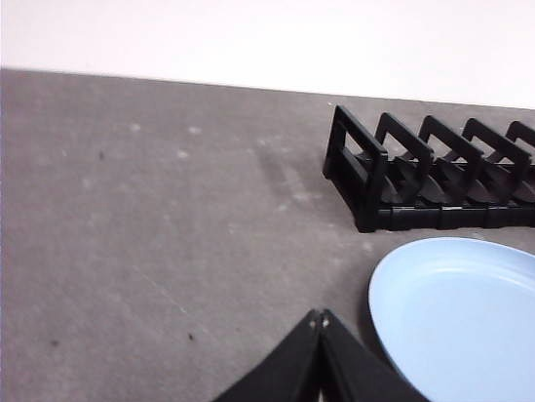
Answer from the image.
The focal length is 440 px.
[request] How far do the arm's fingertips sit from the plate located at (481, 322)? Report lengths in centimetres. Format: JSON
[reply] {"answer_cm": 23.3}
